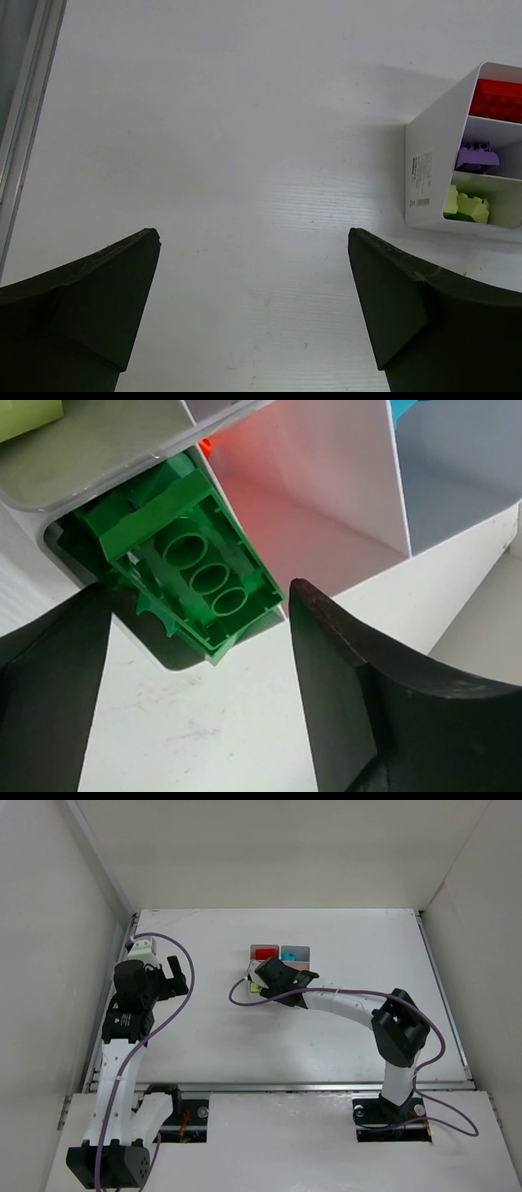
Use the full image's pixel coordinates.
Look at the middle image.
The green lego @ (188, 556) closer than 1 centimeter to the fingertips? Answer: No
